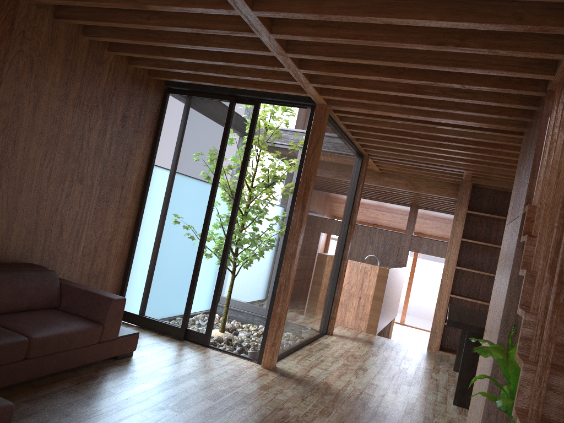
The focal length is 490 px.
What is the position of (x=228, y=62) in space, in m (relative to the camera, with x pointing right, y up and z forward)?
(-0.45, 1.11, 3.59)

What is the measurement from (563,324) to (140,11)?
300 cm

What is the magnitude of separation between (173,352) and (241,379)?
687 mm

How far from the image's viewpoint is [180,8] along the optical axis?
2778mm

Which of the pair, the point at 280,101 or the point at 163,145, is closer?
the point at 280,101

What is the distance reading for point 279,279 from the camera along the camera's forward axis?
13.6 feet

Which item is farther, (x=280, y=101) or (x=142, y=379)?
(x=280, y=101)

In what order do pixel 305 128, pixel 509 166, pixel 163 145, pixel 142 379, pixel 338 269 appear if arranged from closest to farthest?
1. pixel 142 379
2. pixel 163 145
3. pixel 509 166
4. pixel 338 269
5. pixel 305 128

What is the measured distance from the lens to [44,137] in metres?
3.53

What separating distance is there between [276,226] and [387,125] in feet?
8.01

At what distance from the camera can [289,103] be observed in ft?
14.2

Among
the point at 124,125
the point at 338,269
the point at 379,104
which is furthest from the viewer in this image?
the point at 338,269

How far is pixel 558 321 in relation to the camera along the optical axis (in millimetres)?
1717

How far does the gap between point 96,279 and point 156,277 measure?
1.73ft

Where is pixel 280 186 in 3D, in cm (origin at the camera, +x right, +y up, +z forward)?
(-13, 37, 650)

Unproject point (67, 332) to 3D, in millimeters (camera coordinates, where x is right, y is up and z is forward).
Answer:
(-1368, -726, 3001)

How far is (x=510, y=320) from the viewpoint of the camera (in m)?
2.79

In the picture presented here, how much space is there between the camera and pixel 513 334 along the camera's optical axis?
2.78 metres

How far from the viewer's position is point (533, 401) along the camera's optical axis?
172 cm

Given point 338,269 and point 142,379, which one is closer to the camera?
point 142,379

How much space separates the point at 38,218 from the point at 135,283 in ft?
4.18

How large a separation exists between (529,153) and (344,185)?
2.67m

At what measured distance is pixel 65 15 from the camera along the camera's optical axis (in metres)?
3.39
